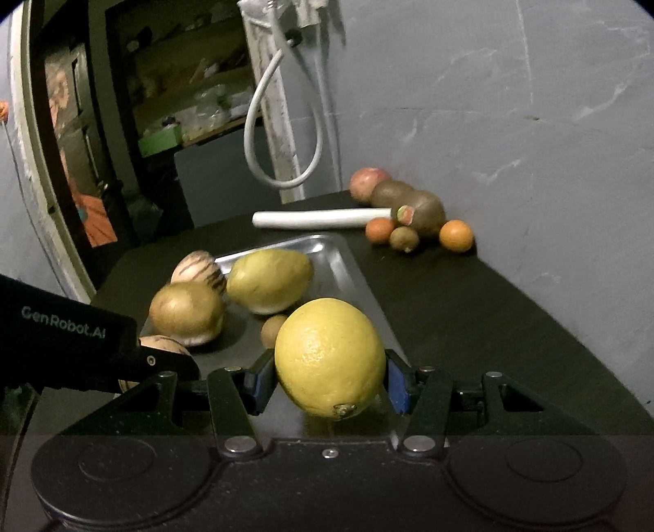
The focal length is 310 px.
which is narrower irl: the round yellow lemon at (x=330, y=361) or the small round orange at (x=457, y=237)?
the small round orange

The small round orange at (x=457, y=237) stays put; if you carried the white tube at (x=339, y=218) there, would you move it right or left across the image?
right

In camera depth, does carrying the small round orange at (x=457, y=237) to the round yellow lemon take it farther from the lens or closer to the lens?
closer

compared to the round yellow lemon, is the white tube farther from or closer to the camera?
farther

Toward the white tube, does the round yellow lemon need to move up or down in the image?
up

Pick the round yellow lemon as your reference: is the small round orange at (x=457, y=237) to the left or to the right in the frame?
right

